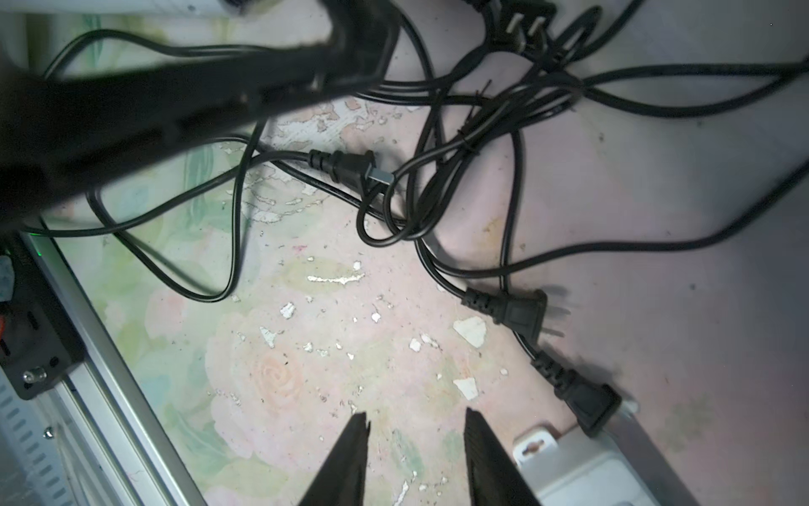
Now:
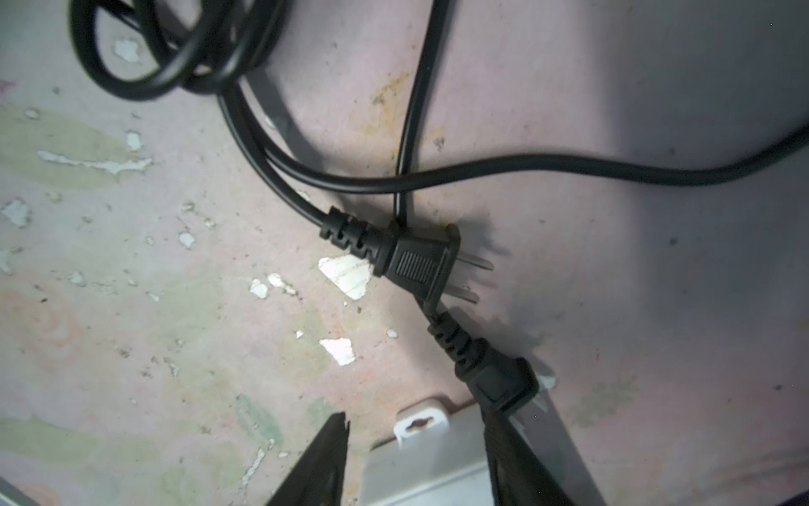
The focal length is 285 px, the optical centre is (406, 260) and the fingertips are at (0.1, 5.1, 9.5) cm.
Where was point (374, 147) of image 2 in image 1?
[485, 253]
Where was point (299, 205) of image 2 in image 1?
[449, 287]
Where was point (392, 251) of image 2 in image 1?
[506, 308]
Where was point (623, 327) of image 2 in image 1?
[679, 354]
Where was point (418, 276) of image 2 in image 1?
[523, 321]
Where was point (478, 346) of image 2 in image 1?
[569, 372]
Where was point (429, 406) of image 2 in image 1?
[539, 431]
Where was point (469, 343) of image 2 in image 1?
[562, 370]
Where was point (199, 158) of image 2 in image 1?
[389, 270]
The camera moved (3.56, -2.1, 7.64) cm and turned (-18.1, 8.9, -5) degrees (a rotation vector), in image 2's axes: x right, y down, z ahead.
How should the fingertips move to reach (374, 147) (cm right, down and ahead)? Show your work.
Match in image 1: (485, 253)
Lens distortion: small
With the camera's turn undone = (485, 253) rotated by (18.1, -8.9, 5) degrees = (446, 166)
Disparity in x = 446 − 374 = 72 px
Pixels from centre = 446 − 406 = 40 px
Depth = (focal length × move right − pixels from centre × move ahead) / disparity = (285 × 3.56 − 40 × 7.64) / 72 = (1014.6 − 305.6) / 72 = 709 / 72 = 9.8 cm
Right of the camera ≈ -1.1 cm
Down from the camera ≈ -3.6 cm
From the fingertips = (right, down, depth) − fingertips = (-1.1, -3.6, 9.8) − (0.1, 5.1, 9.5) = (-1.2, -8.7, 0.3) cm
Between the fingers? no
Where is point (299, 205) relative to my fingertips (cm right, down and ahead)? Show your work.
Match in image 1: (449, 287)
Lens distortion: small
With the camera's turn undone = (449, 287) rotated by (18.1, -8.9, 5) degrees = (406, 198)
Disparity in x = 406 − 299 = 107 px
Pixels from centre = 406 − 406 = 0 px
Depth = (focal length × move right − pixels from centre × move ahead) / disparity = (285 × 3.56 − 0 × 7.64) / 107 = (1014.6 − 0) / 107 = 1014.6 / 107 = 9.5 cm
Right of the camera = (x − centre x) × depth / focal length = (299 − 406) × 9.5 / 285 = -3.6 cm
Down from the camera = (y − centre y) × depth / focal length = (205 − 260) × 9.5 / 285 = -1.8 cm
From the fingertips = (right, down, depth) − fingertips = (-3.6, -1.8, 9.5) − (0.1, 5.1, 9.5) = (-3.7, -6.9, 0.0) cm
Between the fingers? no
